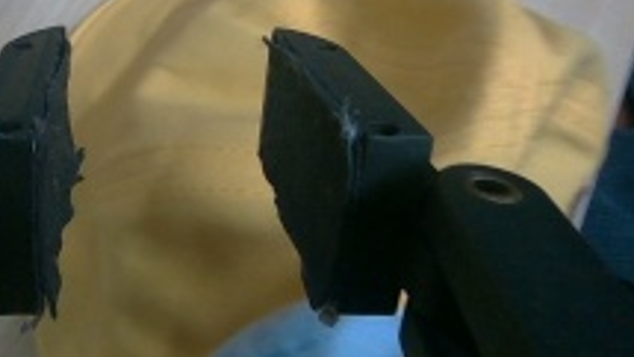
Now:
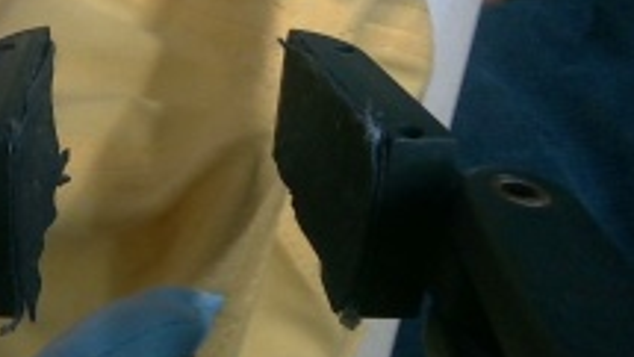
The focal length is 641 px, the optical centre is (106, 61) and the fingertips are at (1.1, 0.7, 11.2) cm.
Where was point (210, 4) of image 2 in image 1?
[387, 52]
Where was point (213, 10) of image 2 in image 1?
[391, 58]
